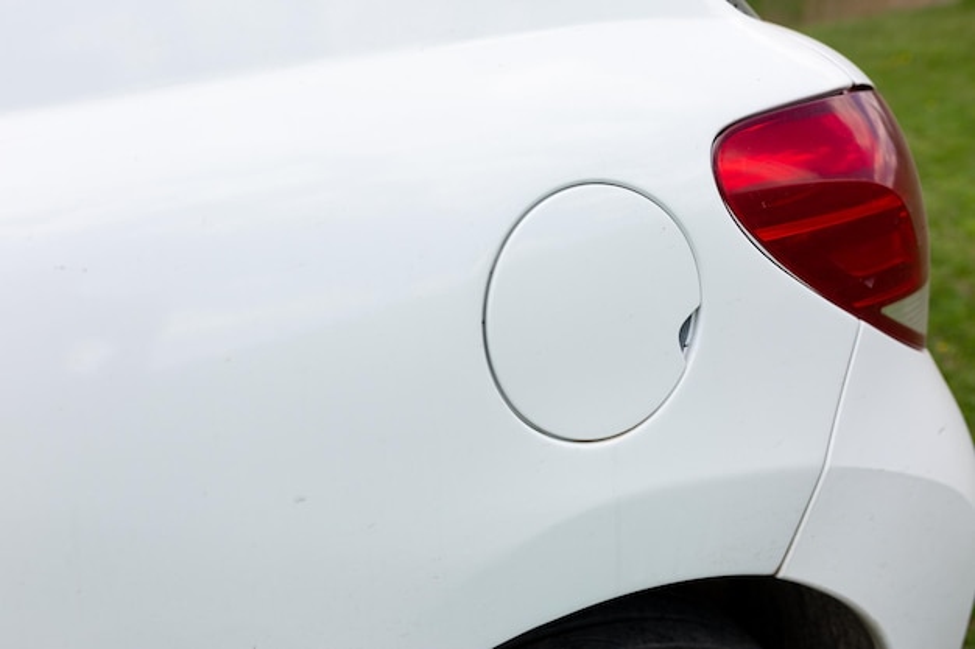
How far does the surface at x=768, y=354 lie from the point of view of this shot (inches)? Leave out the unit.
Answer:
43.6
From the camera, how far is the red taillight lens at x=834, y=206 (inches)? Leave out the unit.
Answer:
44.3
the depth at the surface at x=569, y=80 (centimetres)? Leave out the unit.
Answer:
111.4
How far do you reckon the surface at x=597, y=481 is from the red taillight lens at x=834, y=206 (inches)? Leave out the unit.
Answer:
10.0
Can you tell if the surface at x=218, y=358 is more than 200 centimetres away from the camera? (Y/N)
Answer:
N
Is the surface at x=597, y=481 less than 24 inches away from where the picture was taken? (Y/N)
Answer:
N
